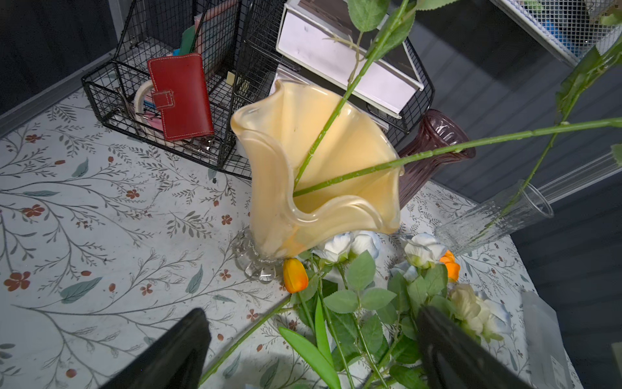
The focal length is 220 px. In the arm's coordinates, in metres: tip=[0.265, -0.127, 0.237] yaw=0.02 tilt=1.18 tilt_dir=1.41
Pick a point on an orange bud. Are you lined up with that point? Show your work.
Orange bud: at (294, 274)
Spot straight below the gripper: (232, 356)
Offset right in the picture: about 0.060 m
Offset up in the picture: about 0.087 m
Picture right, in the arm's axes = (cos(yaw), sin(yaw)) = (cos(0.02), sin(0.02)) = (1.000, 0.020)
Picture up, in the arm's axes = (-sin(yaw), cos(yaw)) = (-0.020, 1.000)
Move = offset right * picture right + offset up * picture up = 0.060 * (1.000, 0.020) + 0.087 * (-0.020, 1.000) = (0.058, 0.088) m
Goal = tip + move = (0.265, -0.127) + (0.058, 0.088) = (0.323, -0.039) m
Length of the move = sqrt(0.058^2 + 0.088^2) = 0.105 m
Lined up (within 0.02 m)? 0.105 >= 0.02, so no
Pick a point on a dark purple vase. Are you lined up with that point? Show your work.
Dark purple vase: at (431, 138)
Spot straight below the gripper: (232, 356)
Offset right in the picture: about 0.203 m
Offset up in the picture: about 0.240 m
Picture right, in the arm's axes = (cos(yaw), sin(yaw)) = (cos(0.02), sin(0.02)) = (1.000, 0.020)
Picture up, in the arm's axes = (-sin(yaw), cos(yaw)) = (-0.020, 1.000)
Move = offset right * picture right + offset up * picture up = 0.203 * (1.000, 0.020) + 0.240 * (-0.020, 1.000) = (0.198, 0.244) m
Goal = tip + move = (0.265, -0.127) + (0.198, 0.244) = (0.463, 0.117) m
Length of the move = sqrt(0.198^2 + 0.244^2) = 0.314 m
Lined up (within 0.02 m)? 0.314 >= 0.02, so no
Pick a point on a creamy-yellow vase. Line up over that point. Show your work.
Creamy-yellow vase: at (277, 126)
Spot straight below the gripper: (232, 356)
Offset right in the picture: about -0.023 m, after correcting for the viewing angle (in raw pixels, the point is right of the landing spot)
Offset up in the picture: about 0.142 m
Picture right, in the arm's axes = (cos(yaw), sin(yaw)) = (cos(0.02), sin(0.02)) = (1.000, 0.020)
Picture up, in the arm's axes = (-sin(yaw), cos(yaw)) = (-0.020, 1.000)
Move = offset right * picture right + offset up * picture up = -0.023 * (1.000, 0.020) + 0.142 * (-0.020, 1.000) = (-0.026, 0.142) m
Goal = tip + move = (0.265, -0.127) + (-0.026, 0.142) = (0.239, 0.015) m
Length of the move = sqrt((-0.026)^2 + 0.142^2) = 0.144 m
Lined up already (within 0.02 m)? 0.144 >= 0.02, so no
